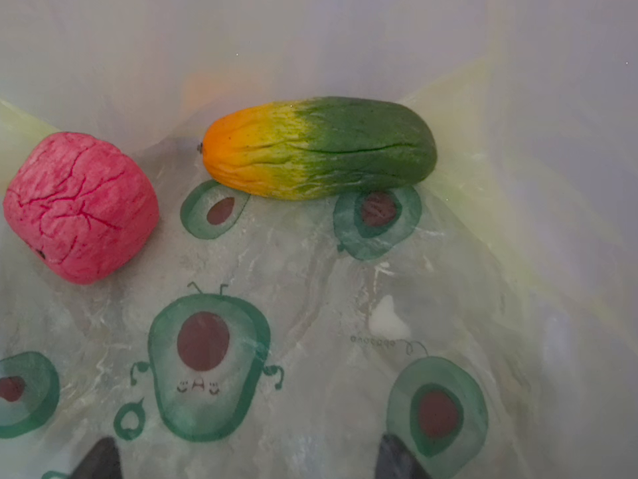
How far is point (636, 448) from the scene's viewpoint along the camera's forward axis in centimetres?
21.0

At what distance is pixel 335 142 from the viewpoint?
23.1 centimetres

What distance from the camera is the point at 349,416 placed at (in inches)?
8.19

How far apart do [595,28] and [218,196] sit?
11.24 inches

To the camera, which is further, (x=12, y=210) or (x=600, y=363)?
(x=600, y=363)

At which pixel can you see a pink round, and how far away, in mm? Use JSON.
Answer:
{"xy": [79, 208], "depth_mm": 188}

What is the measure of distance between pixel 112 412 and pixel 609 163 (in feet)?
0.963

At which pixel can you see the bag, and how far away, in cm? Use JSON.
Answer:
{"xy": [225, 371], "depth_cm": 21.3}

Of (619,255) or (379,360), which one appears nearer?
(379,360)

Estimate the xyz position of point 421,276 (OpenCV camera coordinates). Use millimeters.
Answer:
(49, 16, 243)

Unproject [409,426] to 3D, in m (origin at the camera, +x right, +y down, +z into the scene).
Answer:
(0.036, 0.074, 0.208)

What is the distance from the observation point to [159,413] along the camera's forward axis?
0.203m

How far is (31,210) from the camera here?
0.606ft

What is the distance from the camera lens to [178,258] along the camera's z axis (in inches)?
9.46

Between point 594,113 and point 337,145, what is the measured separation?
6.79 inches

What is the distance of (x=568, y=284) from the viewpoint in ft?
0.803

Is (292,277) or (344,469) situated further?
(292,277)

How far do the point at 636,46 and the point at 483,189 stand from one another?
0.163 meters

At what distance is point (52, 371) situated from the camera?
207mm
